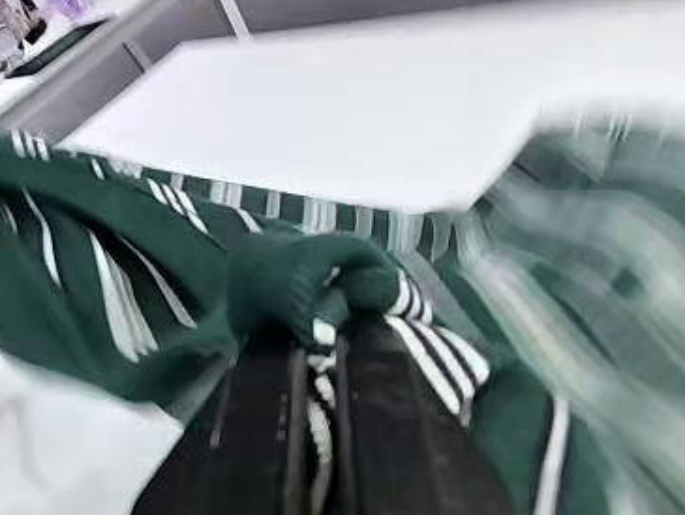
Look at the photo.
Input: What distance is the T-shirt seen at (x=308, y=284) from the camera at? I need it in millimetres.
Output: Approx. 89 millimetres
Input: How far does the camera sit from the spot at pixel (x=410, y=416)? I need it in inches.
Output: Approx. 2.7 inches
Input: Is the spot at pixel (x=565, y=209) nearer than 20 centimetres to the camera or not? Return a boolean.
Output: False
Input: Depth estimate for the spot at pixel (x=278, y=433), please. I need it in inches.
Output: Approx. 2.6 inches
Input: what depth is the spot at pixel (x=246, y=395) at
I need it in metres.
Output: Approx. 0.072 metres
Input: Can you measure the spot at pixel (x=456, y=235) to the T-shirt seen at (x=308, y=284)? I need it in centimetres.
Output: Approx. 20.7 centimetres
